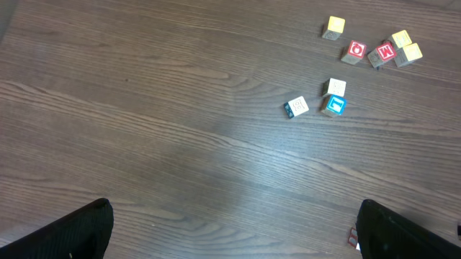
Operator: How far in front of the end effector tip, along its axis, is the small pale block at 297,107? Round it.
Robot: 0.33 m
Operator: I need to center on the small pale block at 297,107. Shift left or right?
Robot: right
